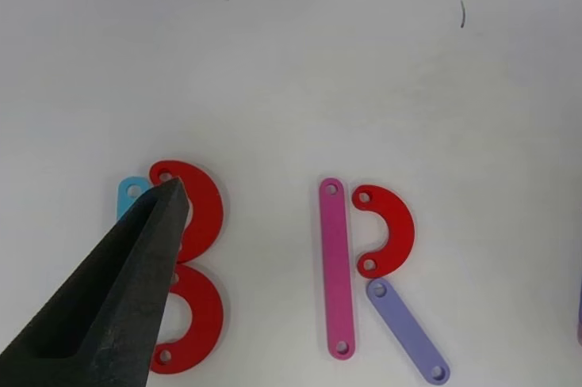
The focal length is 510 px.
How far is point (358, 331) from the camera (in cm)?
36.1
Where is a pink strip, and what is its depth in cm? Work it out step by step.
Location: (336, 264)
Endpoints: (330, 178), (342, 359)
Size in the image = √((342 − 330)² + (359 − 178)²) = 181 px
Real size ≈ 13.0 cm
Distance from the camera = focal length × real size ÷ size in the image = 510 × 13.0 ÷ 181 = 36.6 cm
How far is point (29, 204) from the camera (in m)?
0.341
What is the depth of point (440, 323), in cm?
37.3
